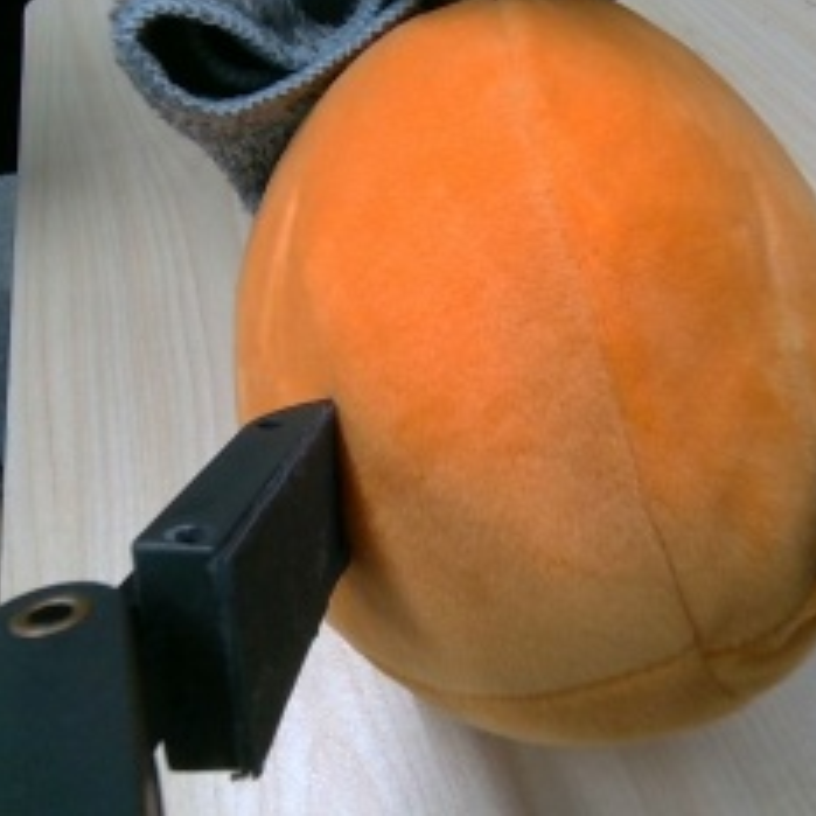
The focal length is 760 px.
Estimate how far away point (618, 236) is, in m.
0.086
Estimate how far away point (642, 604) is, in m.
0.085
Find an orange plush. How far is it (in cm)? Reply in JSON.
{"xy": [551, 281], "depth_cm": 8.5}
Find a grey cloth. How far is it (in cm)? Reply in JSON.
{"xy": [236, 43], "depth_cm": 13.2}
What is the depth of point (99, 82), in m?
0.347
